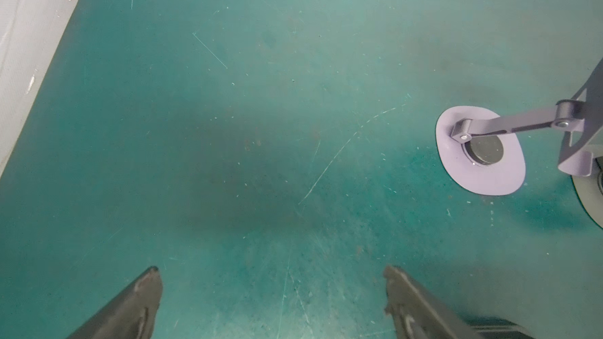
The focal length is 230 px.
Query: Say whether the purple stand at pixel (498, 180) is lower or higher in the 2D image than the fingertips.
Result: higher
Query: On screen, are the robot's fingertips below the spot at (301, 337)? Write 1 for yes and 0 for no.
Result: 0
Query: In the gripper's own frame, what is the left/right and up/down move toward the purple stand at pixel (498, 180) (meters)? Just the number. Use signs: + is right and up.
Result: [0.207, -0.027]
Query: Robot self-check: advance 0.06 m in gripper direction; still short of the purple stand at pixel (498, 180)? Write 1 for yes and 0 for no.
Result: 1
